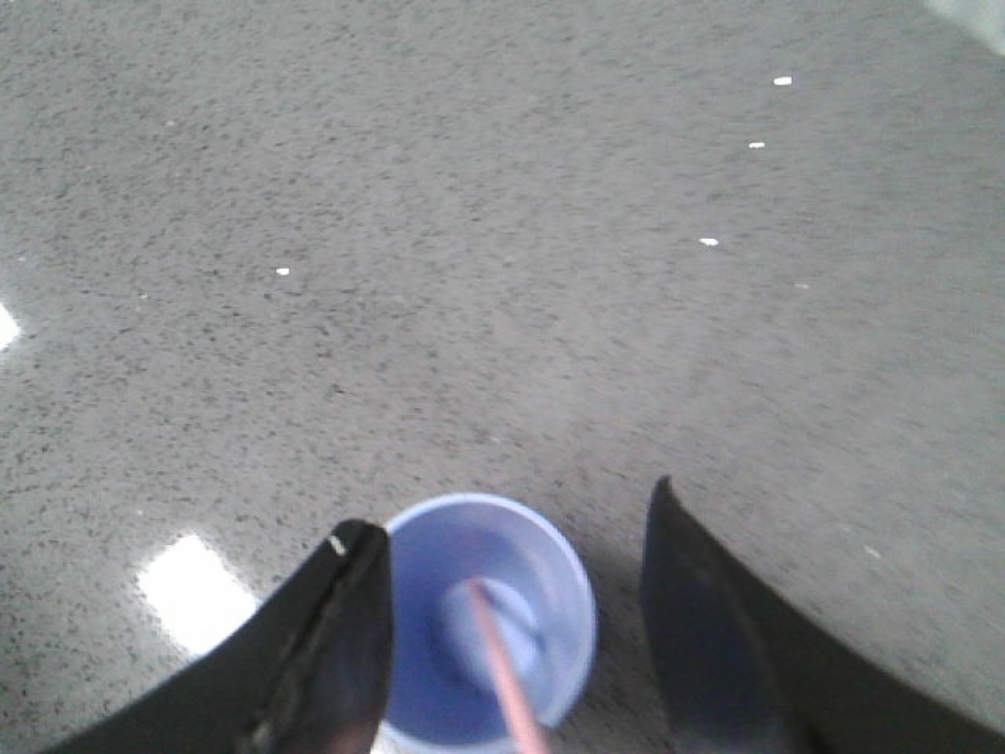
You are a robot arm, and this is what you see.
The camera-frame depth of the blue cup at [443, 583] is 0.33 m.
